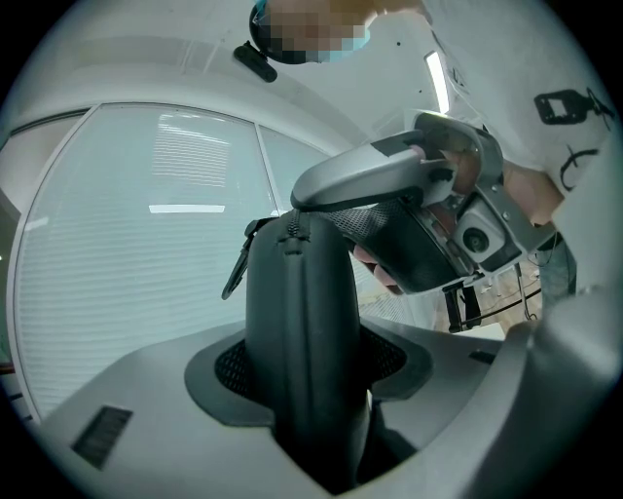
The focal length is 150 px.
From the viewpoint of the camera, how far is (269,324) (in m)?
0.069

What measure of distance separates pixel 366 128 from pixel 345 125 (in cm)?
49.1

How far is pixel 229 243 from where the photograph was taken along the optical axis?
18.13 inches

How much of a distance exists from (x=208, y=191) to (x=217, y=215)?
115 mm

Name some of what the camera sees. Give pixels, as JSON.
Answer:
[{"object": "dark glasses case", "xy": [298, 291]}]

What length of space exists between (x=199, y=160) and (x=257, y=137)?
1.510 feet

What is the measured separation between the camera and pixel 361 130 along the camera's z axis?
2.138m

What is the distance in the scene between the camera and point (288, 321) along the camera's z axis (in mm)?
68

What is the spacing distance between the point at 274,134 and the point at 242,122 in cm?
25.0

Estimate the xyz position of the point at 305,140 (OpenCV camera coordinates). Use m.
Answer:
(-0.057, -0.973, 1.175)

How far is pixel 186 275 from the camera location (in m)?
0.338

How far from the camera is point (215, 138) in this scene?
1.888 feet

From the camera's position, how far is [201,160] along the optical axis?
490mm

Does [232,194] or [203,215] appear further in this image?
[232,194]

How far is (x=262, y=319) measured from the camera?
71 mm

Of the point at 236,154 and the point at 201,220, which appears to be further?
the point at 236,154

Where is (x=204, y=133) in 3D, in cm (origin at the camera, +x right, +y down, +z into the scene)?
(-54.9, -58.8, 54.3)

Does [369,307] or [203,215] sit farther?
[369,307]
